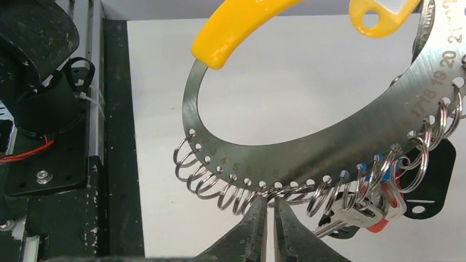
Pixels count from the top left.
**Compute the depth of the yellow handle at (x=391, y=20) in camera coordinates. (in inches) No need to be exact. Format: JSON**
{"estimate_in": 5}

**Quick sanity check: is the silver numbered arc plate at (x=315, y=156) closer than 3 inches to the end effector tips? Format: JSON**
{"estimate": true}

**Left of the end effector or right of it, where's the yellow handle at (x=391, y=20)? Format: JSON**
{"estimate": "right"}

